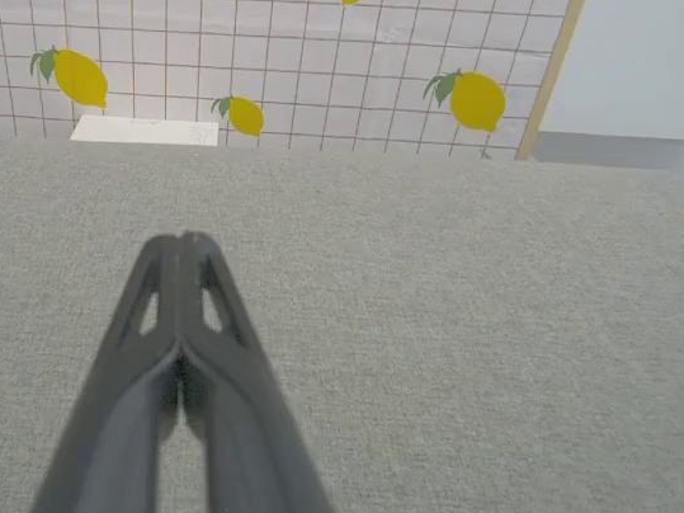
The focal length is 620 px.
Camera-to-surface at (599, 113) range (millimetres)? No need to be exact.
Looks like 1259mm.

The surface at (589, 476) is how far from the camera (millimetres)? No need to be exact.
About 266mm.

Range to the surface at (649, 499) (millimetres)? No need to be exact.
Its depth is about 263mm.

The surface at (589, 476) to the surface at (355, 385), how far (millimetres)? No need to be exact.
I get 87mm.

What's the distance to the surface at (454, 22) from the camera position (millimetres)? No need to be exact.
About 926mm from the camera.

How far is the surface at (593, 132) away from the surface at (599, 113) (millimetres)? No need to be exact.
It comes to 38mm.

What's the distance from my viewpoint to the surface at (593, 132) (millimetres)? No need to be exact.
Roughly 1283mm.

